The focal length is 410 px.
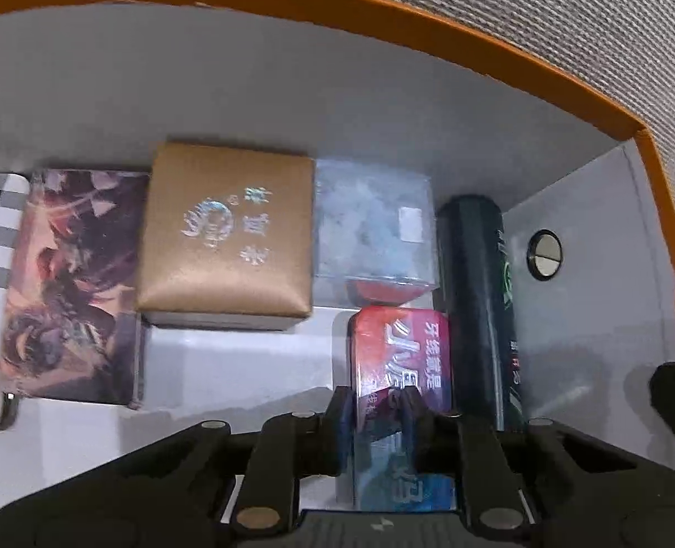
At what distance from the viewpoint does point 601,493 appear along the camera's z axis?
0.176ft

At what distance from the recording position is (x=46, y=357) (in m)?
0.110

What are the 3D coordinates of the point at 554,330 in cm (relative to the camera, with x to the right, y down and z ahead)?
(9.8, 2.5, 17.0)

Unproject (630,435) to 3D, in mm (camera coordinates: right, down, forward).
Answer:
(113, 62, 123)

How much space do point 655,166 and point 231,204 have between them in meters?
0.152

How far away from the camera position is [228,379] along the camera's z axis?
14.7 cm

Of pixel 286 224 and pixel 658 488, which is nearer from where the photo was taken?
pixel 658 488

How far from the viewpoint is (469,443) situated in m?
0.083

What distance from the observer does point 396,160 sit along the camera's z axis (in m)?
0.155

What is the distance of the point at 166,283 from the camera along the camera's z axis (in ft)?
0.369

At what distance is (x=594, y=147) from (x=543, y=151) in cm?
2.2

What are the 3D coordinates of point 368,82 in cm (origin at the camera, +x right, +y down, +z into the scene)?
(0.8, -5.8, 11.5)

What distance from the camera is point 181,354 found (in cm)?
14.2

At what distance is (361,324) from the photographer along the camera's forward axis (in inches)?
6.21

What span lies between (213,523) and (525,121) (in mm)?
148

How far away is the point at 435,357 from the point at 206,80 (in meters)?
0.132

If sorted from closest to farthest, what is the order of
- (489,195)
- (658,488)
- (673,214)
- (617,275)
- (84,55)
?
(658,488), (84,55), (673,214), (617,275), (489,195)

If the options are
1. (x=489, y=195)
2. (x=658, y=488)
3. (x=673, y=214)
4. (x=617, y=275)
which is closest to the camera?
(x=658, y=488)

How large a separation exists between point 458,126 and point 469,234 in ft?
0.180

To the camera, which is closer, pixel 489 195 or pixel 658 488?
pixel 658 488

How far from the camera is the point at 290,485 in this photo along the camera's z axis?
0.069 metres

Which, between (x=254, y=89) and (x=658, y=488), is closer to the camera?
(x=658, y=488)

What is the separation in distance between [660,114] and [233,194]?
0.175 meters
